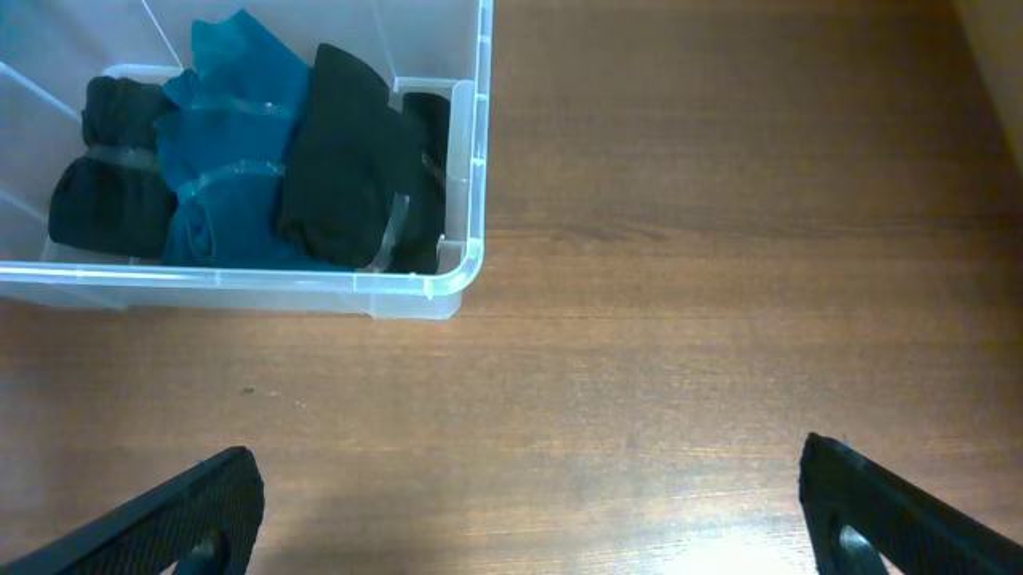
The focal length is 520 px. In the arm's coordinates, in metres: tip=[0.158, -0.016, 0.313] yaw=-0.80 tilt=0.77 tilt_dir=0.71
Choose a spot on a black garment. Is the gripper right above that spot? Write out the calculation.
Black garment: pixel (357, 146)
Spot straight below the gripper: (481, 471)
Offset right in the image: about -0.097 m
Offset up in the image: about 0.221 m
Image right, in the arm's axes = (cos(yaw), sin(yaw)) = (cos(-0.80), sin(-0.80)) = (0.697, -0.717)
Image up, in the arm's axes = (-sin(yaw), cos(yaw)) = (0.717, 0.697)
Move = offset right * image right + offset up * image up = -0.097 * (0.697, -0.717) + 0.221 * (0.717, 0.697) = (0.091, 0.224) m
Goal = tip + move = (0.158, -0.016) + (0.091, 0.224) = (0.249, 0.208) m
Distance to move = sqrt(0.091^2 + 0.224^2) = 0.242 m
Lined up (within 0.02 m)? 0.242 >= 0.02, so no
